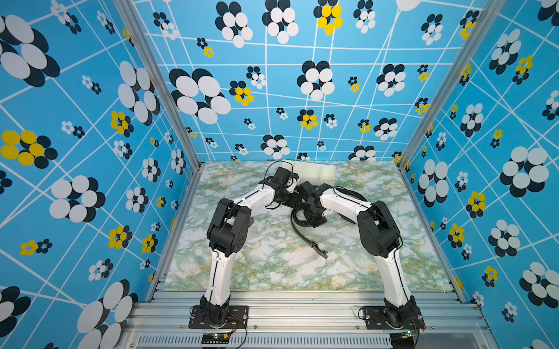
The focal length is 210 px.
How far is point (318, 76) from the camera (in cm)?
89.6
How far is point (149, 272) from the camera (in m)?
0.866
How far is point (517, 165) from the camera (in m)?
0.641
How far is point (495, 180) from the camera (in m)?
0.710
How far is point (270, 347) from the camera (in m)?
0.706
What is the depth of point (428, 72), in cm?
87.3
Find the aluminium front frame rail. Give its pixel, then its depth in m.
(276, 320), 0.756 m
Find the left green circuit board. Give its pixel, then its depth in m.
(207, 338), 0.732 m
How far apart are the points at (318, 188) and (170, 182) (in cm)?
70.6
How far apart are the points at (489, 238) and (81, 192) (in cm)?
125.9
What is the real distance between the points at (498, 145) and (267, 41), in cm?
86.8
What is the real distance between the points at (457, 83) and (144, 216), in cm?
134.9
